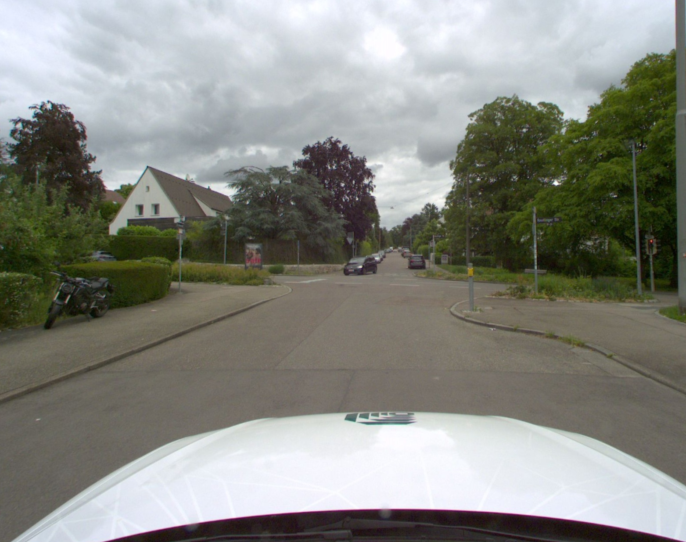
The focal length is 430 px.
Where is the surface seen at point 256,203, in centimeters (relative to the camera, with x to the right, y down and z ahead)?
(-772, -610, 3912)

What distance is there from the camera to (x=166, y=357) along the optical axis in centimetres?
689

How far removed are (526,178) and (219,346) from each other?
124 feet

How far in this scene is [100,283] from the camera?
34.5ft

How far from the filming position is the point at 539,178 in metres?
35.4

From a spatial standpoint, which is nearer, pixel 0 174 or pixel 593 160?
pixel 593 160

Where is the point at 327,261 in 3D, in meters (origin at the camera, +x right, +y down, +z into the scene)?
(-1.44, -1.05, 44.14)

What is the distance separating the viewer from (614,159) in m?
24.3

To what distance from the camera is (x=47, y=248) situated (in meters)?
13.4

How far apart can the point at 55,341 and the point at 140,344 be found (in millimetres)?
1533

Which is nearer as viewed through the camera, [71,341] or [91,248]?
[71,341]

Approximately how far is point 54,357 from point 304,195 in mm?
34582

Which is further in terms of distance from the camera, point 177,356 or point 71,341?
point 71,341

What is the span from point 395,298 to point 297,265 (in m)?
26.2

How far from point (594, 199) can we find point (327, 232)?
23.5 m

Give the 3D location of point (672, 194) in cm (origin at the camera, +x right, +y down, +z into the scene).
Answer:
(1867, -428, 2259)

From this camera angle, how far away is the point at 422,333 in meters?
7.90

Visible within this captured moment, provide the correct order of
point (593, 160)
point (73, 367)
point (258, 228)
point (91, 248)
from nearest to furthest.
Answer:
point (73, 367) → point (91, 248) → point (593, 160) → point (258, 228)

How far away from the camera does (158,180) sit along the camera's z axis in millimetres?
49947

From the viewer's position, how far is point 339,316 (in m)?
10.3

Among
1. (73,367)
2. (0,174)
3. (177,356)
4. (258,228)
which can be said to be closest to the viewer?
(73,367)

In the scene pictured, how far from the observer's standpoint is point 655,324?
26.6ft

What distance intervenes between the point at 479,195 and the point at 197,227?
25785 mm
